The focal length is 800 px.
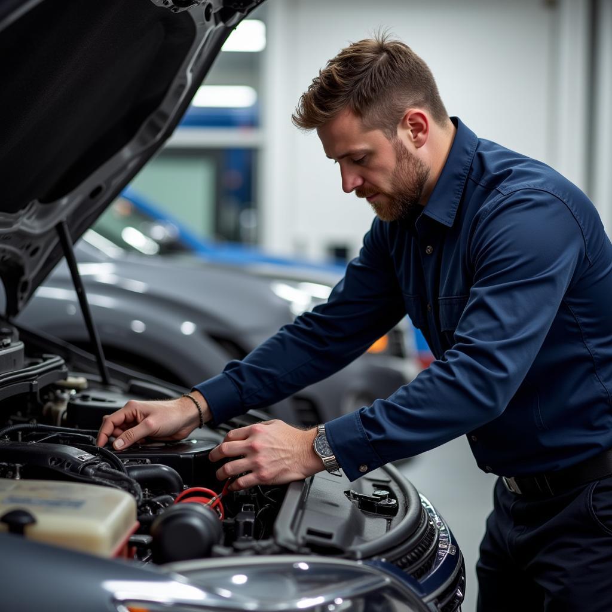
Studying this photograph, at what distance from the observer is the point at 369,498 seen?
1541mm

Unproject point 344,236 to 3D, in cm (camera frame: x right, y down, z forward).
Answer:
(45, -81, 920)

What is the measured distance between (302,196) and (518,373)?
26.4 ft

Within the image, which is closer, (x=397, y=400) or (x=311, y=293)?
(x=397, y=400)

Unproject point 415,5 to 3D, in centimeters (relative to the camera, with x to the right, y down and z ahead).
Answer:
(123, -339, 897)

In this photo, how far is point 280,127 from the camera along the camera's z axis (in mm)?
9234

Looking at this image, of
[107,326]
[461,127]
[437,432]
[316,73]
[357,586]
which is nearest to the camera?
[357,586]

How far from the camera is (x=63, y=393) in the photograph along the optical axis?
2.02 meters

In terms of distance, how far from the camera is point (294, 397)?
3385 millimetres

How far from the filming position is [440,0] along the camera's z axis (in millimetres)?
8992

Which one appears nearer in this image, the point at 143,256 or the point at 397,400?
the point at 397,400

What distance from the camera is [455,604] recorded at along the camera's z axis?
135 centimetres

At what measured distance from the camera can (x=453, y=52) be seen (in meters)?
9.02

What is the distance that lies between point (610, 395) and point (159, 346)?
2045 mm

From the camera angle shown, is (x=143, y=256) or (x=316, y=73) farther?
(x=316, y=73)

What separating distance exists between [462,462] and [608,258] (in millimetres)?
2987

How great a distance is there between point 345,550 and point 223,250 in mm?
4545

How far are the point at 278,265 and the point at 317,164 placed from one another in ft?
15.6

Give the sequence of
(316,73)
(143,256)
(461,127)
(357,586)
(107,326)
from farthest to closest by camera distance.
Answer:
(316,73) → (143,256) → (107,326) → (461,127) → (357,586)

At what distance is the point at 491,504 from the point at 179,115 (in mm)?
2421

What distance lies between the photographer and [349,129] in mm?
1549

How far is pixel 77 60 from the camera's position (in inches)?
63.9

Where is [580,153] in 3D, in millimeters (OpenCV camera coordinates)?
(3134, -1743, 9078)
